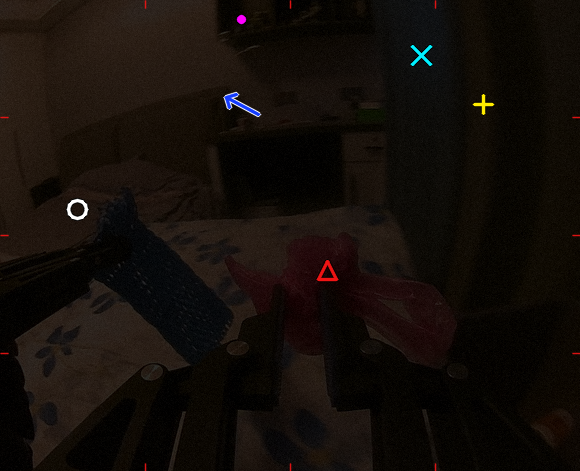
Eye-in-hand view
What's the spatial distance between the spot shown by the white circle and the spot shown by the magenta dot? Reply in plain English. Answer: approx 64.7 inches
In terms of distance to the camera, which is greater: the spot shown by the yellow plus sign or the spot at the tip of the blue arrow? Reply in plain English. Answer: It's the spot at the tip of the blue arrow.
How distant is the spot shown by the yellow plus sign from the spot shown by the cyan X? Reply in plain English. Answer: The distance is about 15.2 inches.
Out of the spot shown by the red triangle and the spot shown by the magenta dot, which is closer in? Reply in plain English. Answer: the spot shown by the red triangle
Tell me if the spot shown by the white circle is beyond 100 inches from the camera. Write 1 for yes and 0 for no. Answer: 0
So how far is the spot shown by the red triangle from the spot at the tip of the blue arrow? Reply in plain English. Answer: 73.3 inches
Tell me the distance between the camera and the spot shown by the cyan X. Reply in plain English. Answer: That's 21.9 inches.
